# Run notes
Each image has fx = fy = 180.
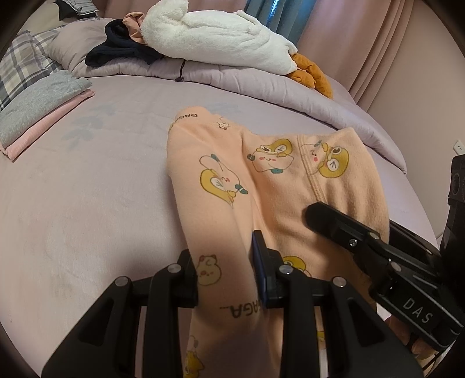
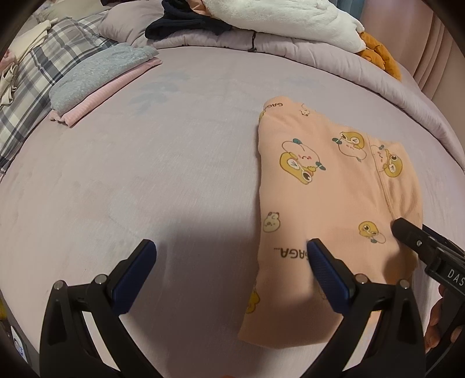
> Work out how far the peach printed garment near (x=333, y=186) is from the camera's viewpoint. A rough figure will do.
Roughly 0.13 m
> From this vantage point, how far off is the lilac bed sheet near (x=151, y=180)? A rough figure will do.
Roughly 0.16 m
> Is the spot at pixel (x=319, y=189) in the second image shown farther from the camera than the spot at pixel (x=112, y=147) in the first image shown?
Nope
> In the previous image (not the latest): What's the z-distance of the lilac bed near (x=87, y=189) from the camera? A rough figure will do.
Roughly 0.16 m
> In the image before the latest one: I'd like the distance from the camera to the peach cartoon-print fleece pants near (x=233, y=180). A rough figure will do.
Roughly 0.13 m
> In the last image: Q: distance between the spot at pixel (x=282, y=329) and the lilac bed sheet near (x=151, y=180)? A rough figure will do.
Roughly 0.16 m
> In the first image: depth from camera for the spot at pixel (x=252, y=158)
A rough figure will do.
Roughly 0.15 m
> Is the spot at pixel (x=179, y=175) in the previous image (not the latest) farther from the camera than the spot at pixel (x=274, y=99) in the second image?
Nope
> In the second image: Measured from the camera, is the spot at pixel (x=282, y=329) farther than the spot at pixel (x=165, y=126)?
Nope
